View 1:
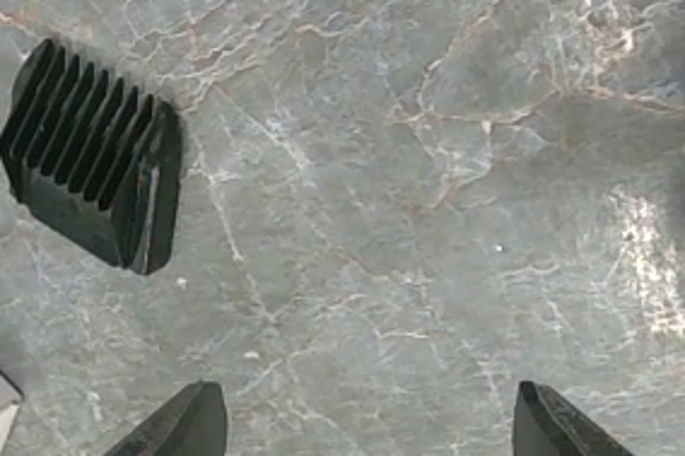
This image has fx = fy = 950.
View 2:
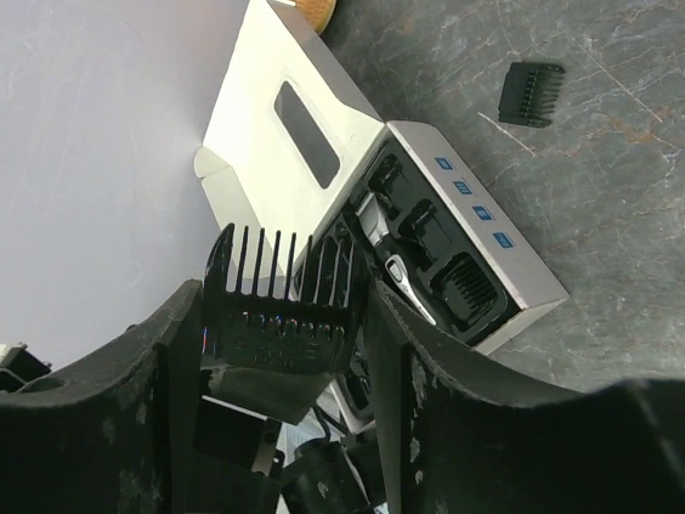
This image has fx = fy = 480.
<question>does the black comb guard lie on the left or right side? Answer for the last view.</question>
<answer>right</answer>
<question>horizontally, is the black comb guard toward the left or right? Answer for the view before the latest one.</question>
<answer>left</answer>
